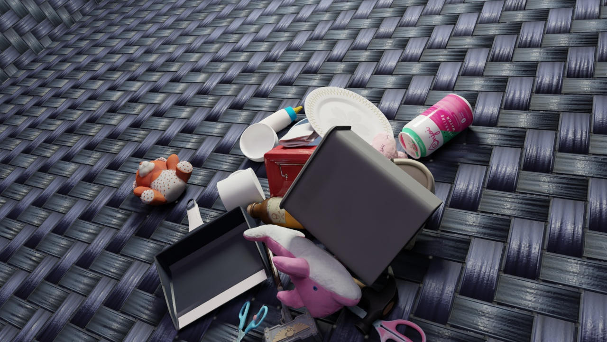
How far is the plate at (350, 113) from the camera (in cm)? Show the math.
Endpoints: (303, 109), (389, 121)
Real size ≈ 21.4 cm
Size in pixels = √((389 − 303)² + (121 − 109)²) = 87 px
Focal length ≈ 440 px
Distance from the camera = focal length × real size / size in pixels = 440 × 21.4 / 87 = 108.2 cm
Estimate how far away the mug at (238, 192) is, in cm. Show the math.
Endpoints: (220, 198), (260, 183)
Real size ≈ 10.6 cm
Size in pixels = √((260 − 220)² + (198 − 183)²) = 43 px
Distance from the camera = focal length × real size / size in pixels = 440 × 10.6 / 43 = 108.5 cm
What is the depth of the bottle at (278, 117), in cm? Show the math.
Endpoints: (258, 122), (302, 107)
Real size ≈ 13.4 cm
Size in pixels = √((302 − 258)² + (122 − 107)²) = 46 px
Distance from the camera = focal length × real size / size in pixels = 440 × 13.4 / 46 = 128.2 cm
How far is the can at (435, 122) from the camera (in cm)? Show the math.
Endpoints: (403, 149), (468, 102)
Real size ≈ 18.7 cm
Size in pixels = √((468 − 403)² + (149 − 102)²) = 80 px
Distance from the camera = focal length × real size / size in pixels = 440 × 18.7 / 80 = 102.8 cm
